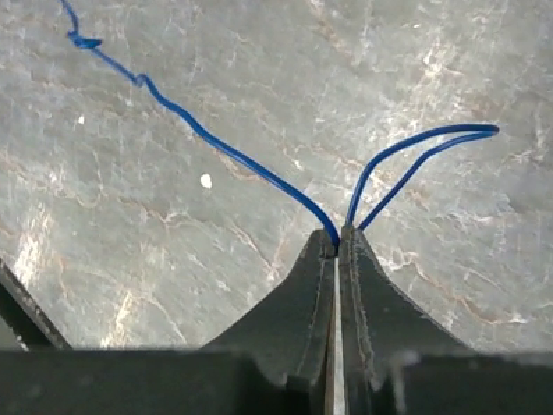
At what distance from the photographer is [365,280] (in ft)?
0.35

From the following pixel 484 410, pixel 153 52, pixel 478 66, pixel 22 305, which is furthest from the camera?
pixel 22 305

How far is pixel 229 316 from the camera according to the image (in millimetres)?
301

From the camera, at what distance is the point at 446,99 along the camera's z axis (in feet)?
0.72

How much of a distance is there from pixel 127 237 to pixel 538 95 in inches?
8.95

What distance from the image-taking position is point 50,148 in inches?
14.58

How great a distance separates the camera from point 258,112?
10.83 inches

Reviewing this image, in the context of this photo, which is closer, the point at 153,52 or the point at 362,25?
the point at 362,25

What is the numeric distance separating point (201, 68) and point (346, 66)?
0.08 meters

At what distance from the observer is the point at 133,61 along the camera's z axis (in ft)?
1.05

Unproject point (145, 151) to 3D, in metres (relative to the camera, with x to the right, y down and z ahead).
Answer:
(-0.067, -0.030, 0.323)

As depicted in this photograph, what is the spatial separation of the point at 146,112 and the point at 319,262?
0.728 feet

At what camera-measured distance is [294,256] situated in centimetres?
27.3

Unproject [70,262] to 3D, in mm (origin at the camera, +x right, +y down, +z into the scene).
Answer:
(-120, 32, 372)

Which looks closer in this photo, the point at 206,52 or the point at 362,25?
the point at 362,25

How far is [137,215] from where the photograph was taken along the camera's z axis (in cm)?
33.3

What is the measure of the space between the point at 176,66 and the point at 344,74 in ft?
0.32

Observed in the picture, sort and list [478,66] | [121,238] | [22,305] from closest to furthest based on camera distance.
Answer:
1. [478,66]
2. [121,238]
3. [22,305]

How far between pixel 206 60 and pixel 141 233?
0.333ft

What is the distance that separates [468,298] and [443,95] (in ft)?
0.26

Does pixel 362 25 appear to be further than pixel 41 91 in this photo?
No

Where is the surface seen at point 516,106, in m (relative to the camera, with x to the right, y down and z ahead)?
(0.086, -0.036, 0.205)

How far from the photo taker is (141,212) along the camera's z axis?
330 millimetres
